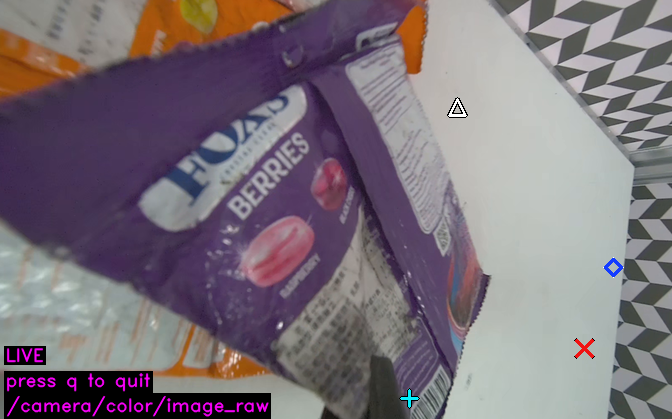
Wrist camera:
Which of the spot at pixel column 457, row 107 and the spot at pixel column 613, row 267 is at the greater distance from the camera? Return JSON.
{"value": "spot at pixel column 613, row 267"}
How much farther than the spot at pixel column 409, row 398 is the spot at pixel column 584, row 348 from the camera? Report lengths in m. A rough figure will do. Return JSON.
{"value_m": 0.18}
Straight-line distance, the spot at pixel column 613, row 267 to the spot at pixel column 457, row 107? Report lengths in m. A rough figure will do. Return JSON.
{"value_m": 0.31}
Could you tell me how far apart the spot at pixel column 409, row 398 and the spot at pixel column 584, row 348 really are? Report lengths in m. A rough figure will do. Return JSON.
{"value_m": 0.30}
